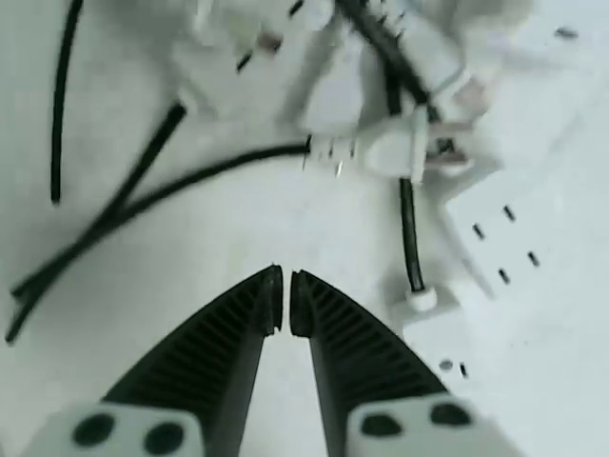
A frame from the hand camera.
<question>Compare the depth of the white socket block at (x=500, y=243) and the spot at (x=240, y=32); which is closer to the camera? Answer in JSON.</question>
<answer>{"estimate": "spot at (x=240, y=32)"}</answer>
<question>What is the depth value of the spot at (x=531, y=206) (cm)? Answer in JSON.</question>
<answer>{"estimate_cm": 16.9}</answer>
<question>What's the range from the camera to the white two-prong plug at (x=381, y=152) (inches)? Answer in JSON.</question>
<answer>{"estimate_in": 5.9}</answer>
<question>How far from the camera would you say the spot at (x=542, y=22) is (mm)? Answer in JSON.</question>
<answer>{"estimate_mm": 134}</answer>
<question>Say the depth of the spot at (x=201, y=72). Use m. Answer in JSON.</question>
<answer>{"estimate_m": 0.134}</answer>
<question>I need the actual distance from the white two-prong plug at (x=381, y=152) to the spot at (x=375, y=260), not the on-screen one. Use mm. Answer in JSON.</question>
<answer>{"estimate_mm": 50}</answer>
